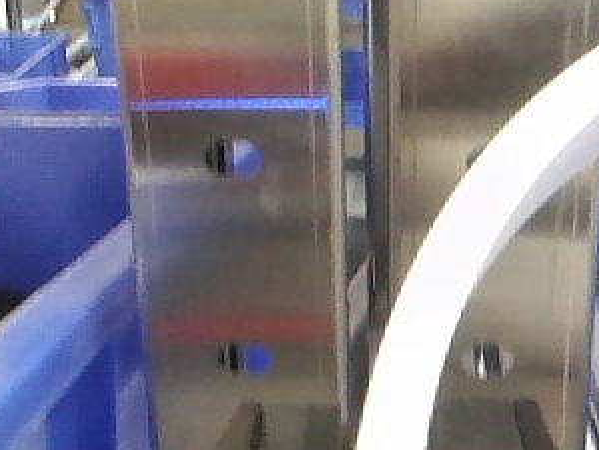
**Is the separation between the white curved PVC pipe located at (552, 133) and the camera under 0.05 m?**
No

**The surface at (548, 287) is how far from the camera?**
About 0.221 m

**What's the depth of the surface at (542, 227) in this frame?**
About 0.219 m

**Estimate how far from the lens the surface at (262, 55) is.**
About 0.200 m

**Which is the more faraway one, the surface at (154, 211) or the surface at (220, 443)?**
The surface at (154, 211)

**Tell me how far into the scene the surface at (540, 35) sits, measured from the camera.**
About 0.202 m

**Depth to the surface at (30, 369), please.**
About 0.226 m

